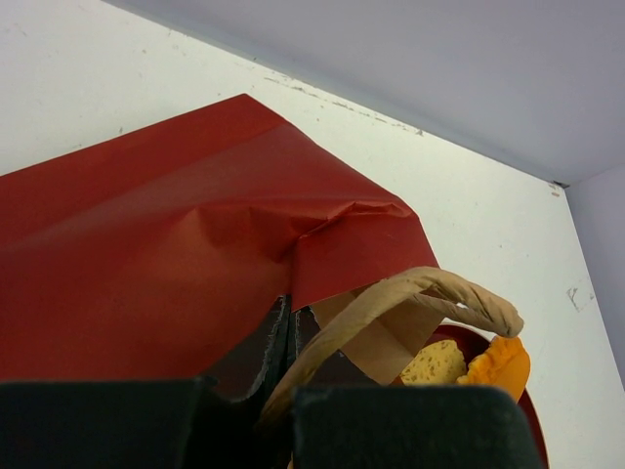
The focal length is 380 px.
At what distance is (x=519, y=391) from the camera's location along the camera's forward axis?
3.4 centimetres

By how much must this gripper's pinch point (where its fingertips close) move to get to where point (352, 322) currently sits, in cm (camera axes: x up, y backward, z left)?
(0.3, 5.3, -1.6)

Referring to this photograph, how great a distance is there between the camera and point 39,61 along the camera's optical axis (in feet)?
1.21

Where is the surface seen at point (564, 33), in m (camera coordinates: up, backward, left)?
(0.279, -0.516, -0.338)

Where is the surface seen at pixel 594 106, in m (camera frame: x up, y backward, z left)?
(0.227, -0.649, -0.475)

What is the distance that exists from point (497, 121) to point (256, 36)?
1.466 ft

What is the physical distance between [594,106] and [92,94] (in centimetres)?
76.2

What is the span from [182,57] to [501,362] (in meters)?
0.53

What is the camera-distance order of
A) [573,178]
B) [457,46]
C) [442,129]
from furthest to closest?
[573,178], [442,129], [457,46]

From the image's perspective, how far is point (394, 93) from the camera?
0.62 m

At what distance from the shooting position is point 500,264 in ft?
2.09

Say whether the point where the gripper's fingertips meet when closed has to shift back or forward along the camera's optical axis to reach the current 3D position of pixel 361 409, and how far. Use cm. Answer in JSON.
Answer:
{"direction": "back", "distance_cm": 10.8}

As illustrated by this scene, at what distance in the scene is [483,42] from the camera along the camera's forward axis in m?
0.53

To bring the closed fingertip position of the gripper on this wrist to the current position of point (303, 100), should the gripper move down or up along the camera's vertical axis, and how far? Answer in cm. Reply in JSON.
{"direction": "up", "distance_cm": 21.8}

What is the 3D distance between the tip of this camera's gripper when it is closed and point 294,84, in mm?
458

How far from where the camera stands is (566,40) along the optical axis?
1.726ft

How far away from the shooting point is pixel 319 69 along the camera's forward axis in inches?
22.38

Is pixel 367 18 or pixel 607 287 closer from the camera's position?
pixel 367 18

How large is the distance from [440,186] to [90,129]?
49.8 cm

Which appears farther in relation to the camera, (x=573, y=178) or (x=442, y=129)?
(x=573, y=178)

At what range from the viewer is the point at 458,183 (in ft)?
2.15

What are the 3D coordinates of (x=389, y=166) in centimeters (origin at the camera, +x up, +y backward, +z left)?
(10.8, -57.9, -10.7)

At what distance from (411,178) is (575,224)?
0.53 m

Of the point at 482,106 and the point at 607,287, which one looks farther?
the point at 607,287

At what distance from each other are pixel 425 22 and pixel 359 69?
0.11 metres

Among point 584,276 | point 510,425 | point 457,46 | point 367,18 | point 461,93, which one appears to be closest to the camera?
point 510,425

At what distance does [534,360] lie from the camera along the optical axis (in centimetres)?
59.7
